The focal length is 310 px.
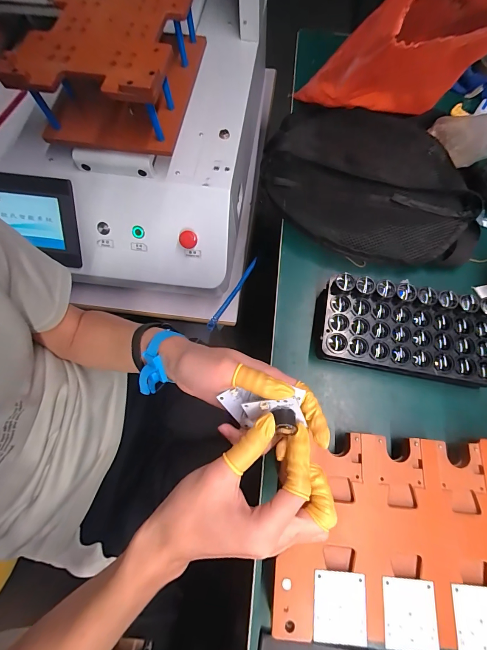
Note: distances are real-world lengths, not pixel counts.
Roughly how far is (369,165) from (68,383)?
51.0 cm

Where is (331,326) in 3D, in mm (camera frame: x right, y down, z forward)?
(101, 0, 346)

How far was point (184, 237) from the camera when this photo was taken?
1.619 ft

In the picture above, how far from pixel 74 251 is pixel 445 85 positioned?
616 mm

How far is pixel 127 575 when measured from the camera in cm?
25.8

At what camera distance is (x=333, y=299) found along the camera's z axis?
0.36 metres

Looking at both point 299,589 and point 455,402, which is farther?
point 455,402

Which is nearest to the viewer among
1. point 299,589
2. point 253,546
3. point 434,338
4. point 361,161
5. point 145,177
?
point 253,546

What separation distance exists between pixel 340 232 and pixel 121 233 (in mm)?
358

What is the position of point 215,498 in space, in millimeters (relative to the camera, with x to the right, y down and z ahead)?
(-19, 124, 235)

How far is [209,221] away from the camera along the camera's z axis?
49.1 centimetres

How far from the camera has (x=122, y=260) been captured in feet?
1.79

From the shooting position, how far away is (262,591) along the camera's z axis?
31.4 cm

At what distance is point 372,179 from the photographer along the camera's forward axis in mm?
403

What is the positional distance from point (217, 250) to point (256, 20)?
441 millimetres

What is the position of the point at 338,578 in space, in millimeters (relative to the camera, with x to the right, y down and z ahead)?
(85, 221, 285)

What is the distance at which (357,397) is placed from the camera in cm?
36.1

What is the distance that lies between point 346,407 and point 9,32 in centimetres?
81.9

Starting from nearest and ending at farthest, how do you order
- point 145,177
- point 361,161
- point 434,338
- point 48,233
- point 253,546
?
point 253,546 < point 434,338 < point 361,161 < point 145,177 < point 48,233

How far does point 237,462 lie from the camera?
243 mm

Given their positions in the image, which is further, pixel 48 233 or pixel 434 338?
pixel 48 233

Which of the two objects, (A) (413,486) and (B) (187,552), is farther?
(A) (413,486)

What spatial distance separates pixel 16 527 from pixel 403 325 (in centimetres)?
53.0
